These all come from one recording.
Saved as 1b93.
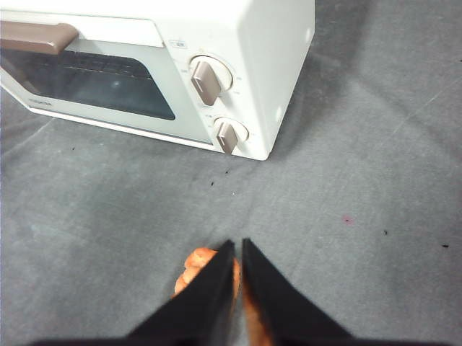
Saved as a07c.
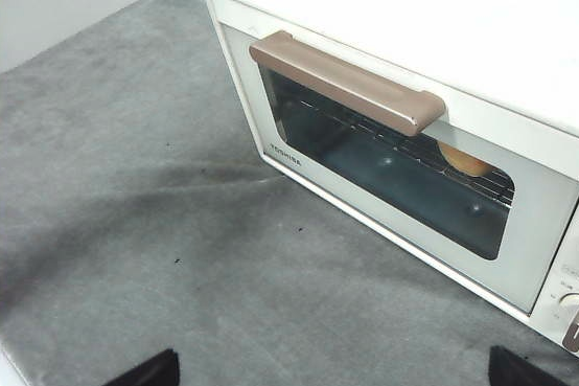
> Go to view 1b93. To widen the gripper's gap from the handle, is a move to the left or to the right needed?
Right.
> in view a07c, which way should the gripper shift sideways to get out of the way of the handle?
Left.
